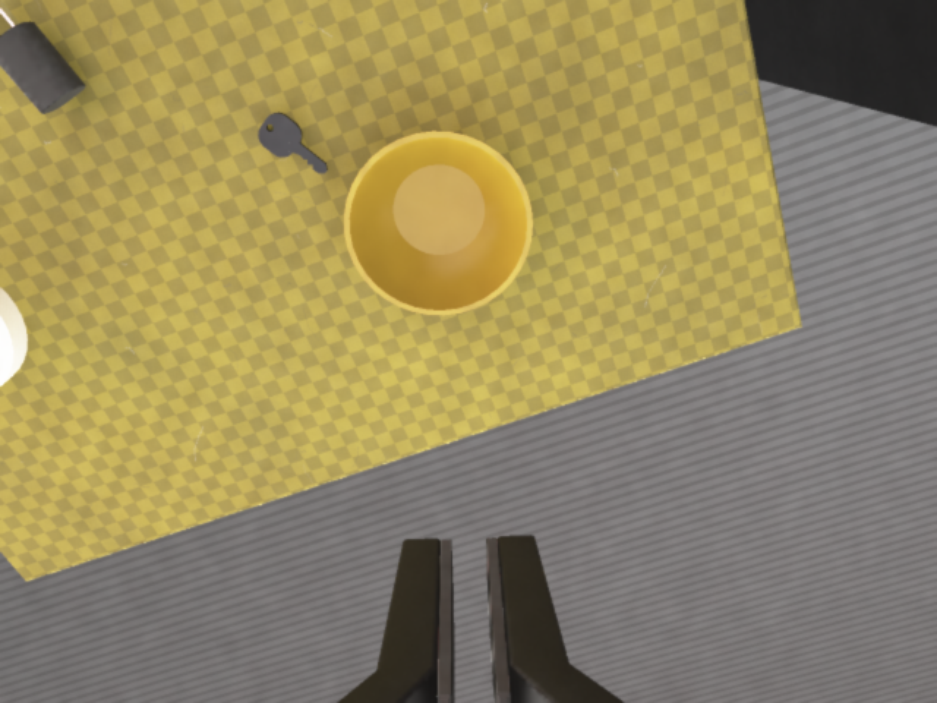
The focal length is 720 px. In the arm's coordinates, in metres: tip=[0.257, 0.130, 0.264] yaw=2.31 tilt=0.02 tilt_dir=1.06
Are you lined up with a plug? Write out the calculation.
Plug: pixel (37, 65)
Going straight down, the gripper lands at: (452, 167)
Offset right in the image ≈ -0.207 m
Offset up in the image ≈ 0.062 m
Image right, in the arm's axes = (cos(yaw), sin(yaw)) = (cos(2.31), sin(2.31)) = (-0.674, 0.739)
Image up, in the arm's axes = (-sin(yaw), cos(yaw)) = (-0.739, -0.674)
Move = offset right · image right + offset up · image up = -0.207 · (-0.674, 0.739) + 0.062 · (-0.739, -0.674) = (0.094, -0.195) m
New position = tip + move = (0.257, 0.130) + (0.094, -0.195) = (0.351, -0.065) m
Length of the move = √(0.094² + (-0.195)²) = 0.216 m
Lined up (within 0.02 m)? 0.216 ≥ 0.02, so no
